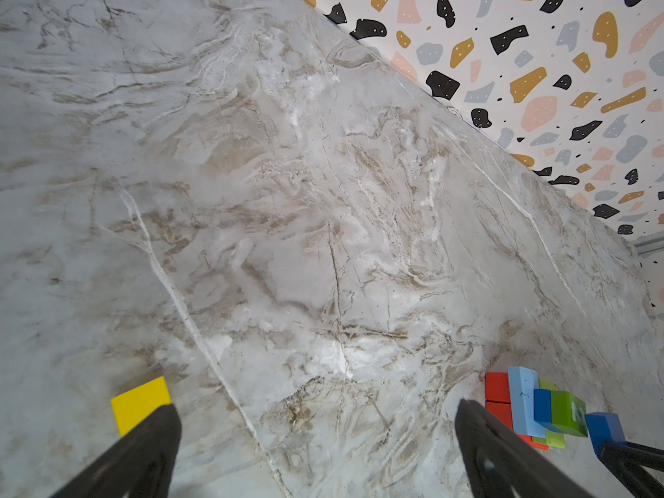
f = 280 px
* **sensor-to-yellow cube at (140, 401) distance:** 167 mm
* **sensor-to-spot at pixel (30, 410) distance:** 153 mm
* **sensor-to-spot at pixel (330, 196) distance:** 309 mm
